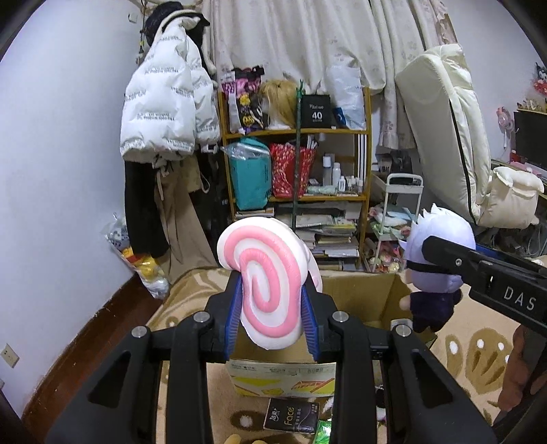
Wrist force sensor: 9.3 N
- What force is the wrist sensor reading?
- The wrist sensor is reading 9.3 N.
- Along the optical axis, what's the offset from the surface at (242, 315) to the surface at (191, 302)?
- 31.5 centimetres.
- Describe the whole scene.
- Black gripper fingers reach into a cluttered room, with a pink and white swirled object between them and an open box behind it. A wooden shelf full of bags, bottles and papers stands at the back, with a white puffy jacket hanging to its left. On the right, a hand is next to another black device, near a fluffy white and purple object.
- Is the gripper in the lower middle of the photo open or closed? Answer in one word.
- Open
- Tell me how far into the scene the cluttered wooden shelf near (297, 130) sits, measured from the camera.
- 85.5 centimetres.
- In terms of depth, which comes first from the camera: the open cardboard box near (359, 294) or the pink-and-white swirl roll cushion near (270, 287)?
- The pink-and-white swirl roll cushion.
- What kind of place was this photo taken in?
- It was taken in a cluttered room in what looks like a home.
